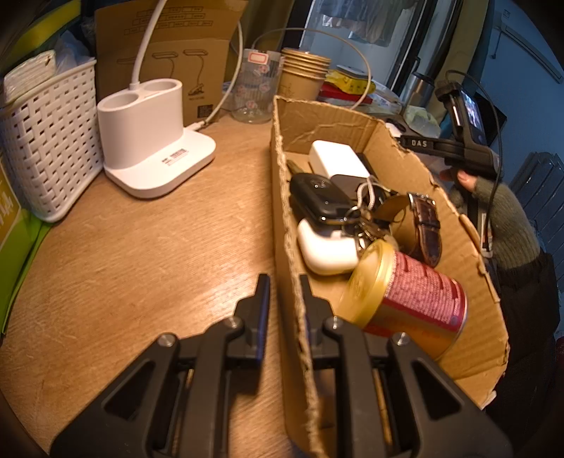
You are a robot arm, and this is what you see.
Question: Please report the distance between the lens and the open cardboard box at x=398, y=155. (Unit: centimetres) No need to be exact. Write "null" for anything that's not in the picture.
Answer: 18 cm

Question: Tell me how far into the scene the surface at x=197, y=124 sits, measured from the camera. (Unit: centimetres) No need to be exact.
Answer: 23 cm

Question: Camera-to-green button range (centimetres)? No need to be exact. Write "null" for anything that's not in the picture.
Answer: null

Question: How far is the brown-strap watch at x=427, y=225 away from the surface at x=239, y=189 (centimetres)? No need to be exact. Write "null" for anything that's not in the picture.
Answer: 15 cm

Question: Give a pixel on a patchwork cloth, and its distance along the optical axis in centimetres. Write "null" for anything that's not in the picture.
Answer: null

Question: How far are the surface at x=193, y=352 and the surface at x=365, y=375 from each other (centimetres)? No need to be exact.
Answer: 6 cm

